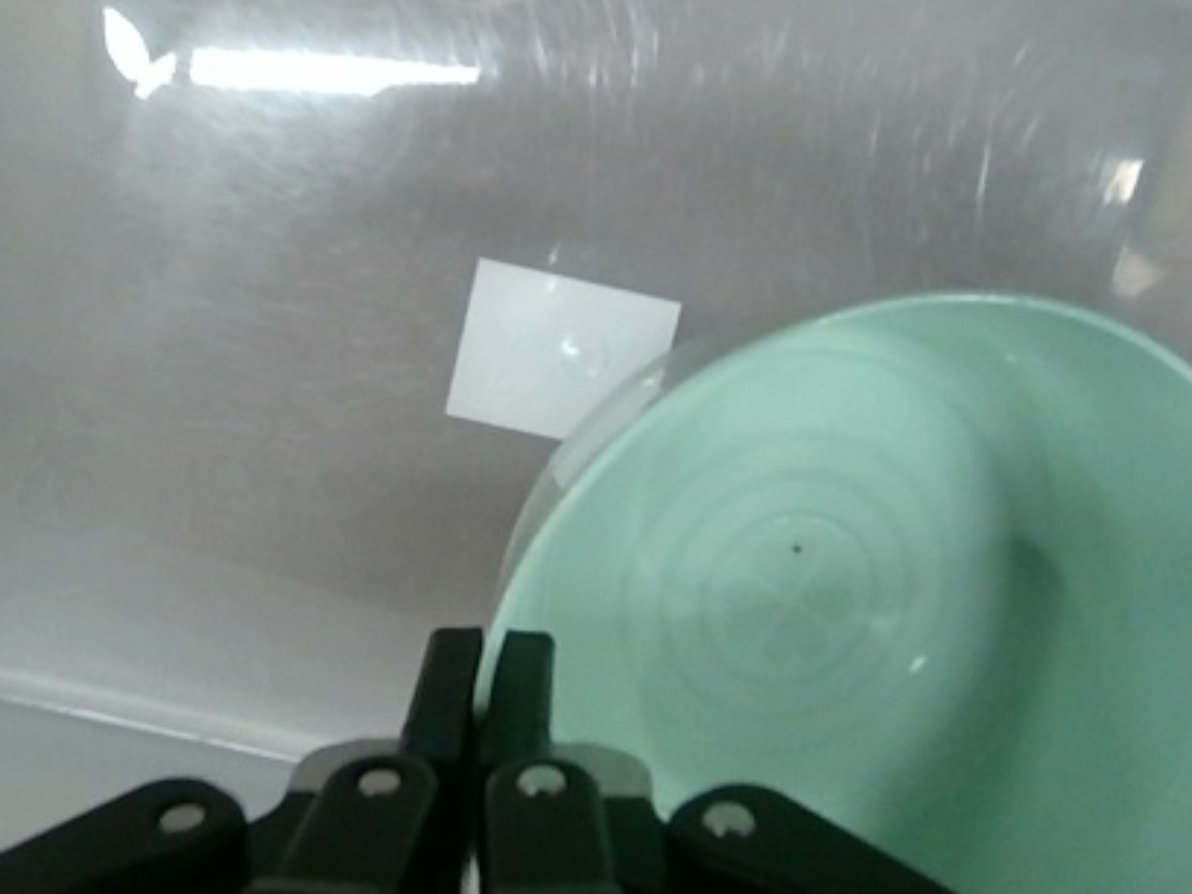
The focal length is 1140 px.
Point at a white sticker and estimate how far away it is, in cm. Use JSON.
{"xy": [553, 343], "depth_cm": 24.8}
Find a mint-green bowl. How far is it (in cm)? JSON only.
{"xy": [936, 565], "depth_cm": 20.3}
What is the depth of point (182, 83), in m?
0.238
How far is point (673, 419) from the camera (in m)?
0.193
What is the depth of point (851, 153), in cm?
24.1
